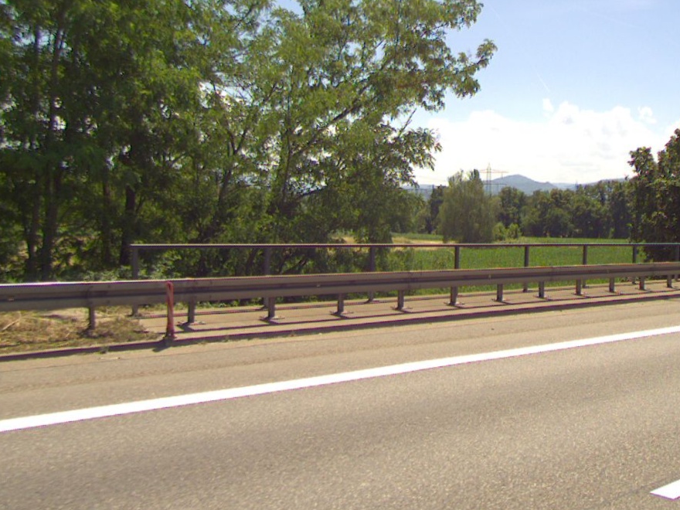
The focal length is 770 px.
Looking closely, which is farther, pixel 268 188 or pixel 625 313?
pixel 268 188

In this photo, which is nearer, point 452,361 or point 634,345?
point 452,361

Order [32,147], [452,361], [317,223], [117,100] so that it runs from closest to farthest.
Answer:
[452,361] → [32,147] → [117,100] → [317,223]

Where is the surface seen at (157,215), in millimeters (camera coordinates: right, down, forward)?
(-4833, -1000, 20736)

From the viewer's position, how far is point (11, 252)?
19.0m

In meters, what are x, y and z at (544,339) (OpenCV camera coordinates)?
(2.81, 1.12, 10.36)

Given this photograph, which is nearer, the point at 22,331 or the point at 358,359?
the point at 358,359

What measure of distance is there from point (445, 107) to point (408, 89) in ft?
11.3

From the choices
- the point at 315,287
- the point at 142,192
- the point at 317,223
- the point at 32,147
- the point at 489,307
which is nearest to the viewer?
the point at 315,287

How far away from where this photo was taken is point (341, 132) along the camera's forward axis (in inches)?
680

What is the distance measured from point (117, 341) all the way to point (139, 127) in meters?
10.5

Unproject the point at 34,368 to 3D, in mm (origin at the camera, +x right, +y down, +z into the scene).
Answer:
(-3131, 1114, 8120)

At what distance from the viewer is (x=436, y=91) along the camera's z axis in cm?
1968

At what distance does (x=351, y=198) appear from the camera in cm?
1815

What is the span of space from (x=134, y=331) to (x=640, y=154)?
36.9m

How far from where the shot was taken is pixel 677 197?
37415 millimetres

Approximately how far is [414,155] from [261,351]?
31.1ft

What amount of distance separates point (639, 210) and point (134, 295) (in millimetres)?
37361

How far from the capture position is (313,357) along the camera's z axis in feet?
29.2

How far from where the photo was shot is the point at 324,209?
71.5ft

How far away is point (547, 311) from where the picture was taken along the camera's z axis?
14.1 meters

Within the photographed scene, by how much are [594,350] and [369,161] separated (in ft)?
30.5

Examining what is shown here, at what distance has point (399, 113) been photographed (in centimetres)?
2469
